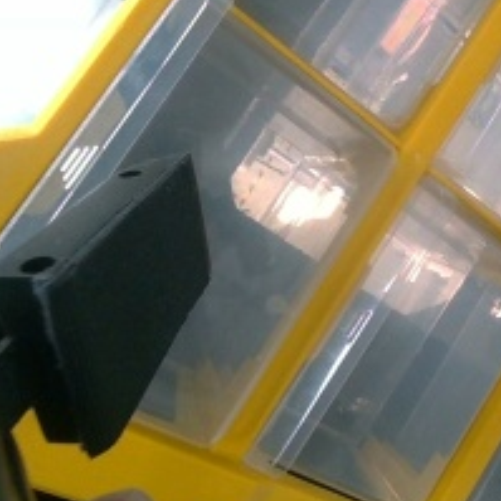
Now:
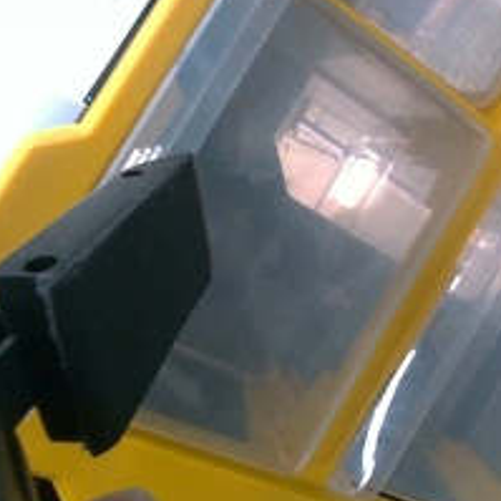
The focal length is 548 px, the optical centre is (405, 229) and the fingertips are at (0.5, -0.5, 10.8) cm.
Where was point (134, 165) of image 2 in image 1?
[74, 160]
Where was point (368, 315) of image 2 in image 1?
[285, 308]
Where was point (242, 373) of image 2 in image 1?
[179, 363]
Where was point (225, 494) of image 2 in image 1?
[146, 461]
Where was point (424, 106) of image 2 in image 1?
[348, 128]
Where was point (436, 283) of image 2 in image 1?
[348, 280]
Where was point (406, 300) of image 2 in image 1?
[318, 294]
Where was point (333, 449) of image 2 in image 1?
[250, 428]
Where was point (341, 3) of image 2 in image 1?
[273, 40]
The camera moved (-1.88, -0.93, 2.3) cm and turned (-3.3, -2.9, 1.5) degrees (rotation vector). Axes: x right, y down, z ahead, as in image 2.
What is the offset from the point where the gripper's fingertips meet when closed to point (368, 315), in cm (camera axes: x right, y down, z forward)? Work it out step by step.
Match in image 1: (285, 308)
Lens distortion: small
With the camera's turn undone = (285, 308) rotated by (3.3, 2.9, -1.5) degrees = (316, 278)
Parallax in x = 316 − 368 = -52 px
Pixels from centre = 316 − 405 = -89 px
Depth = (focal length × move right − pixels from centre × move ahead) ÷ parallax = (548 × (-1.88) − (-89) × 2.3) ÷ (-52) = (-1030.24 − (-204.7)) ÷ (-52) = -825.54 ÷ (-52) = 15.9 cm
Right of the camera = (x − centre x) × depth ÷ focal length = (368 − 405) × 15.9 ÷ 548 = -1.1 cm
Down from the camera = (y − centre y) × depth ÷ focal length = (315 − 229) × 15.9 ÷ 548 = 2.5 cm
Offset = (right, down, depth) − fingertips = (-1.1, 2.5, 15.9) − (0.5, -0.5, 10.8) = (-1.6, 3.0, 5.1) cm
Between the fingers? no
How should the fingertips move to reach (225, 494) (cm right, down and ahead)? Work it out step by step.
Match in image 1: (146, 461)
Lens distortion: small
With the camera's turn undone = (146, 461) rotated by (3.3, 2.9, -1.5) degrees = (190, 426)
Parallax in y = 426 − 494 = -68 px
Pixels from centre = 426 − 229 = 197 px
Depth = (focal length × move down − pixels from centre × move ahead) ÷ parallax = (548 × (-0.93) − 197 × 2.3) ÷ (-68) = (-509.64 − 453.1) ÷ (-68) = -962.74 ÷ (-68) = 14.2 cm
Right of the camera = (x − centre x) × depth ÷ focal length = (225 − 405) × 14.2 ÷ 548 = -4.7 cm
Down from the camera = (y − centre y) × depth ÷ focal length = (494 − 229) × 14.2 ÷ 548 = 6.9 cm
Offset = (right, down, depth) − fingertips = (-4.7, 6.9, 14.2) − (0.5, -0.5, 10.8) = (-5.2, 7.4, 3.4) cm
Between the fingers? no
